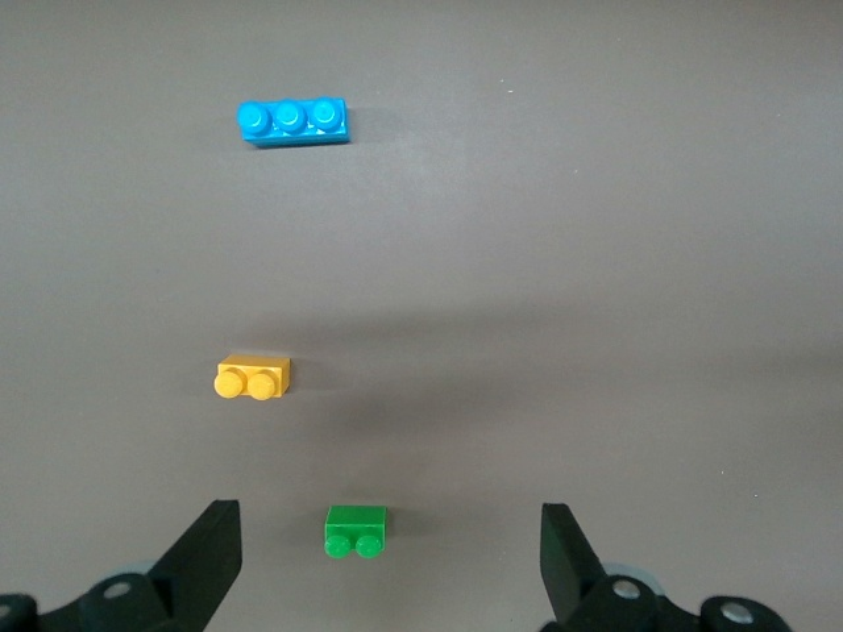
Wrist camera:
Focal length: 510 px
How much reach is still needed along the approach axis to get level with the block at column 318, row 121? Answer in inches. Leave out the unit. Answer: 12.0
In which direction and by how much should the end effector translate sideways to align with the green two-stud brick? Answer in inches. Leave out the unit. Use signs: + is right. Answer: -2.7
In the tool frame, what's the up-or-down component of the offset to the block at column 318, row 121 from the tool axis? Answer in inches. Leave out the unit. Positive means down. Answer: -8.4
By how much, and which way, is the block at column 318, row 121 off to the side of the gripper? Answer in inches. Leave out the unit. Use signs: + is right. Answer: -3.4
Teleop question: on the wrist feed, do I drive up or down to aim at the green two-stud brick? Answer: down
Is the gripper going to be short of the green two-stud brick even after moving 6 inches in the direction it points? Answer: yes
